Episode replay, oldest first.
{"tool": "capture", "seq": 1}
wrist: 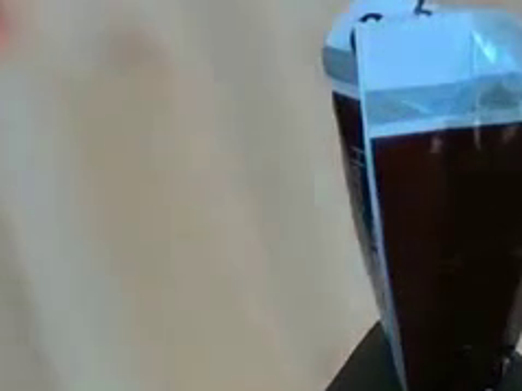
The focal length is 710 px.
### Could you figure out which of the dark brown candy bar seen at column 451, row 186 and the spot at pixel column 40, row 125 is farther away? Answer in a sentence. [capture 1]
From the camera's viewpoint, the farther of the dark brown candy bar seen at column 451, row 186 and the spot at pixel column 40, row 125 is the spot at pixel column 40, row 125.

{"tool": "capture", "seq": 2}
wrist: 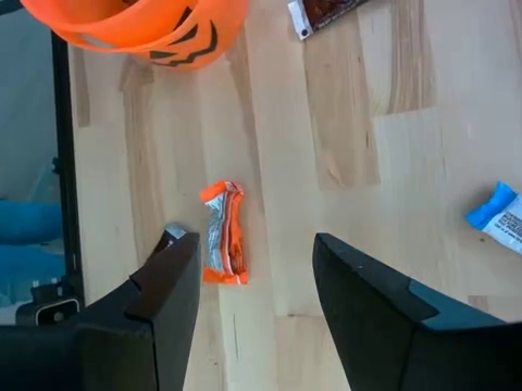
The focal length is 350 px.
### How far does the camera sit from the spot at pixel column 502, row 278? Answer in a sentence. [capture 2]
The scene depth at the spot at pixel column 502, row 278 is 236 mm.

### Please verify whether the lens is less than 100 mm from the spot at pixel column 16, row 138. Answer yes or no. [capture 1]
no

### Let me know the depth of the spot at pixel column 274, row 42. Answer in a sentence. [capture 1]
The range from the camera to the spot at pixel column 274, row 42 is 234 mm.

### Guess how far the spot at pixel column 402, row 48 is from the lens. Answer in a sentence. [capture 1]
The camera sees the spot at pixel column 402, row 48 at a depth of 68 mm.

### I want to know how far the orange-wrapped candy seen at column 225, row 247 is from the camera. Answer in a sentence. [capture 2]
Judging by eye, the orange-wrapped candy seen at column 225, row 247 is 268 mm from the camera.

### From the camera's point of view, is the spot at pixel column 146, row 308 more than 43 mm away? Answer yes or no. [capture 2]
yes

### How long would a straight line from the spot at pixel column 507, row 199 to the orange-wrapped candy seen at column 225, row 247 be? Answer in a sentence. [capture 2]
The orange-wrapped candy seen at column 225, row 247 lies at a distance from the spot at pixel column 507, row 199 of about 186 mm.

